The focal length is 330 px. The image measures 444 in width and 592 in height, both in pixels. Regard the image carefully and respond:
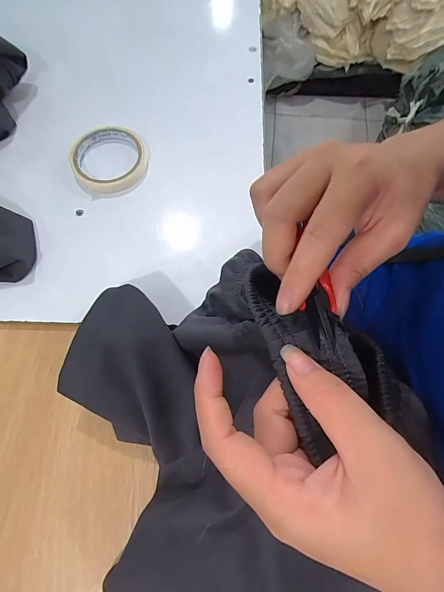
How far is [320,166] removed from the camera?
0.176 metres

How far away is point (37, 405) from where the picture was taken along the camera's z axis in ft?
1.029

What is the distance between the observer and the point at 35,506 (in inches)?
11.10

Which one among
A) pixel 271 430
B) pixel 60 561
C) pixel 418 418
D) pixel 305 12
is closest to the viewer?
pixel 271 430

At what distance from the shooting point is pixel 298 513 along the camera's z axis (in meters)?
0.129

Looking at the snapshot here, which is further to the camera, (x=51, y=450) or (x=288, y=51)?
(x=288, y=51)

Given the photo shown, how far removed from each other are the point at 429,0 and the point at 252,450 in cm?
153.7

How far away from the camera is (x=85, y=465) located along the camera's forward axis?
294 millimetres

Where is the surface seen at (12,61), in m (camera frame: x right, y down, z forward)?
(-0.267, -0.299, 0.420)

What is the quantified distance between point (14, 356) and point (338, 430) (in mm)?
321

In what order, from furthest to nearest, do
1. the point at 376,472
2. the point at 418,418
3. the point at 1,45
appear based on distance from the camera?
1. the point at 1,45
2. the point at 418,418
3. the point at 376,472

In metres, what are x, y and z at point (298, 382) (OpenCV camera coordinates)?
(0.037, 0.041, 0.158)

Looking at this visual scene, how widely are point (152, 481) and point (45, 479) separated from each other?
0.313ft

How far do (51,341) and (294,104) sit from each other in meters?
1.554

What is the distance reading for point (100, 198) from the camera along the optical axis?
1.254ft

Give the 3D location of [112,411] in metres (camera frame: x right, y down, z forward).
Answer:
(-0.090, 0.095, 0.273)

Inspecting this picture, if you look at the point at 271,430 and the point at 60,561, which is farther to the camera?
the point at 60,561

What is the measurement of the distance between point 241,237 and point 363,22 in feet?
3.671

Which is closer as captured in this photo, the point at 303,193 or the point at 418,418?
the point at 303,193

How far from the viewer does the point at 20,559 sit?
268mm

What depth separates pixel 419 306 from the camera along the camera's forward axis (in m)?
0.284

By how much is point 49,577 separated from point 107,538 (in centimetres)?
5.1

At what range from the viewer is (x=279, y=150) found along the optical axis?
4.587 feet
